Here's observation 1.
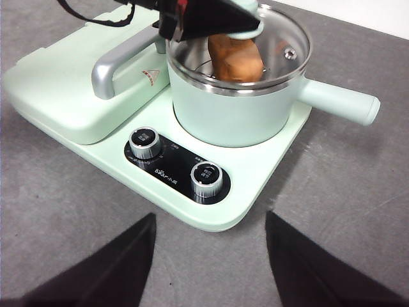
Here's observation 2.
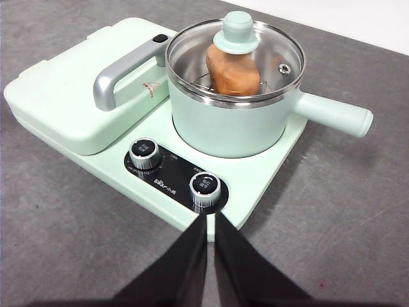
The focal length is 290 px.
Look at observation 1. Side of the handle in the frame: right.
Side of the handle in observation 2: right.
